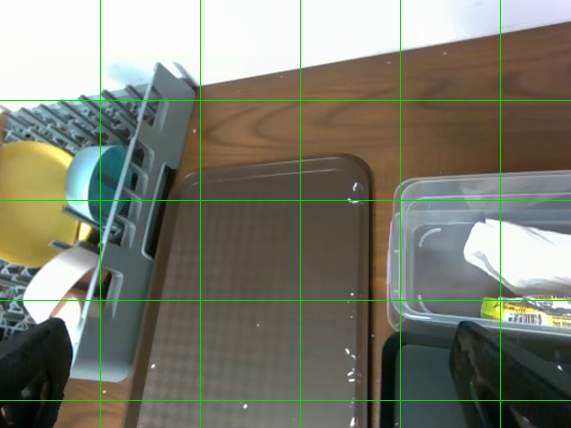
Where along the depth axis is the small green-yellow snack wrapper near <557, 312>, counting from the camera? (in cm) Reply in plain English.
The camera sees the small green-yellow snack wrapper near <557, 312> at a depth of 35.6cm.
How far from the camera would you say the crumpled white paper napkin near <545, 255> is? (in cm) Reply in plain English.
Relative to the camera, the crumpled white paper napkin near <545, 255> sits at a depth of 38.5cm.
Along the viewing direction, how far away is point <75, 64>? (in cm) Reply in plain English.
The distance from the camera to point <75, 64> is 65.3cm.
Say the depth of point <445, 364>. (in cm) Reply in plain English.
The camera is separated from point <445, 364> by 39.4cm.
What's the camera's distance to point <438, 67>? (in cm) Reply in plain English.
The depth at point <438, 67> is 53.2cm.
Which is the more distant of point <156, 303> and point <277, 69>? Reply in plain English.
Between point <277, 69> and point <156, 303>, the one that lies farther from the camera is point <277, 69>.
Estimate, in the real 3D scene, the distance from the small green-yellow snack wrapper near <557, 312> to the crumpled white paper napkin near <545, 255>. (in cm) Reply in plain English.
The distance separating the small green-yellow snack wrapper near <557, 312> and the crumpled white paper napkin near <545, 255> is roughly 5.6cm.
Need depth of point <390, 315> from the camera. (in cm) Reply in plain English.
Point <390, 315> lies at roughly 43.0cm from the camera.
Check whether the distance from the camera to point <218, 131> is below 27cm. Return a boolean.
False
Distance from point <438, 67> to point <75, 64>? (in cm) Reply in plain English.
The real-world distance between point <75, 64> and point <438, 67> is approximately 59.4cm.
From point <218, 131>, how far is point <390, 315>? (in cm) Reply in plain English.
Going straight from point <218, 131> to point <390, 315> covers 38.1cm.
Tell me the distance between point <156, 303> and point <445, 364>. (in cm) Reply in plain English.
A straight line from point <156, 303> to point <445, 364> would be 36.7cm long.
